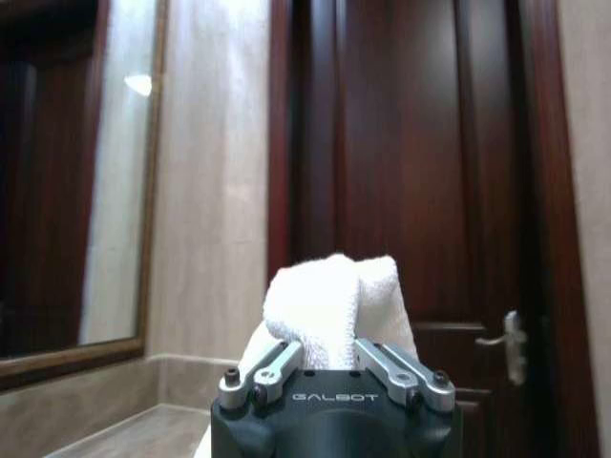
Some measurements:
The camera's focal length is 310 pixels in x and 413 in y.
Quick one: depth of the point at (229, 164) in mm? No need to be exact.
1010 mm
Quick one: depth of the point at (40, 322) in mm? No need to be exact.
1070 mm
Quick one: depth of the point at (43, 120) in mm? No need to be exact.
1206 mm
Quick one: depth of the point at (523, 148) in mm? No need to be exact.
841 mm
